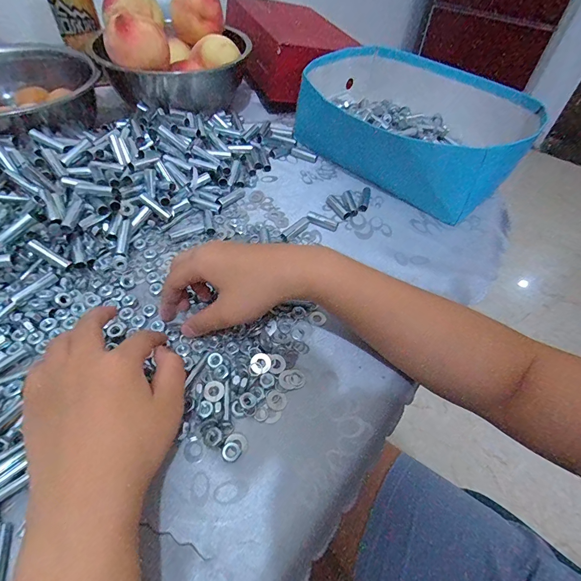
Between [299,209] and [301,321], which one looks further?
[299,209]

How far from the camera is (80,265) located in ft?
1.114

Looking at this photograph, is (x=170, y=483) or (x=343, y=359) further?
(x=343, y=359)

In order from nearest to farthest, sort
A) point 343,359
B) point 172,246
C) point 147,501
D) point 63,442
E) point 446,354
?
point 63,442 < point 147,501 < point 446,354 < point 343,359 < point 172,246

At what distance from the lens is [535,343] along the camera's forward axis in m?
0.289

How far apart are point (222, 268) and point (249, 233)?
0.461ft

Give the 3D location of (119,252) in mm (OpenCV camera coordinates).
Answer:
(-174, -39, 353)

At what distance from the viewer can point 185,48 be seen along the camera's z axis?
552 millimetres

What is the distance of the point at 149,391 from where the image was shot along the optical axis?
0.700 feet

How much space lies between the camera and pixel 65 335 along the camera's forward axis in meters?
0.227

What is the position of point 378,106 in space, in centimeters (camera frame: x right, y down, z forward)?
(13.3, -27.8, 52.5)

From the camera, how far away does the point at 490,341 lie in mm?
281

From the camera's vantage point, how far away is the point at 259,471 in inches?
9.76

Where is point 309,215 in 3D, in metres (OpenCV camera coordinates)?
(0.023, -0.089, 0.413)

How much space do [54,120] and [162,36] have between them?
0.178m

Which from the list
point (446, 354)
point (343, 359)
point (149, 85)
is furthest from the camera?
point (149, 85)

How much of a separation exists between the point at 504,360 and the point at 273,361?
0.185m

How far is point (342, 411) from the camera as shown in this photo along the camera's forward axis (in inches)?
10.94

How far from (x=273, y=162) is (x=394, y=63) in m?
0.271

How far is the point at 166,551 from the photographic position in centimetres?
21.6

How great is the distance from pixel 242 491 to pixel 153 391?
0.095m

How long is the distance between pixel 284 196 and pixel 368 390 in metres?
0.269

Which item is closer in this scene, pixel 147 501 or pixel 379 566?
pixel 147 501
